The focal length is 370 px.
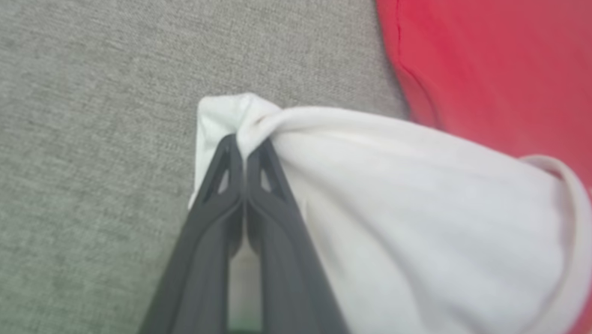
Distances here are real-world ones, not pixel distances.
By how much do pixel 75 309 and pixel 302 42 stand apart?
113mm

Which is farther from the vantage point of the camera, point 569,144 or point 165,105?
point 569,144

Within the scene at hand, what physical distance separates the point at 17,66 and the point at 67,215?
0.160ft

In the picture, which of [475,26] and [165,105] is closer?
[165,105]

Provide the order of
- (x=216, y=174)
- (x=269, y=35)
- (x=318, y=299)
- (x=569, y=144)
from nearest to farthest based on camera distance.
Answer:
(x=318, y=299), (x=216, y=174), (x=269, y=35), (x=569, y=144)

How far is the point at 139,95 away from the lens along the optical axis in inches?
4.17

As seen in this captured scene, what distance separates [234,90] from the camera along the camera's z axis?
119 millimetres

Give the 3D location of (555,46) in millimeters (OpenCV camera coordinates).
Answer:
(146, -67, 208)

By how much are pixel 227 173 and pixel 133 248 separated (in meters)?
0.03

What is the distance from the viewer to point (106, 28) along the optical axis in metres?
0.11

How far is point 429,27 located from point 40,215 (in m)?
0.17

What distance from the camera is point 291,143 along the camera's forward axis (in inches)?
4.23

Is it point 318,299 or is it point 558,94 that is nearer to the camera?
point 318,299

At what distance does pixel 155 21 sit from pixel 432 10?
12.9 cm

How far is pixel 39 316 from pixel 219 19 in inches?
4.19

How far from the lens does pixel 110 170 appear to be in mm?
94

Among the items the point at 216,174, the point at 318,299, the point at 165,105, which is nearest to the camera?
the point at 318,299

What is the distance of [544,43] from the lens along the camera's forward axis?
204mm

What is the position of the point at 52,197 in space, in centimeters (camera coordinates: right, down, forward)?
(-6.1, 0.8, 8.7)

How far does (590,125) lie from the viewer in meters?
0.18

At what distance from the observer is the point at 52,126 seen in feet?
0.30

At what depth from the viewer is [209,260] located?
0.07 metres

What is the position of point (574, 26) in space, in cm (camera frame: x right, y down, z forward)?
(17.6, -8.9, 23.3)
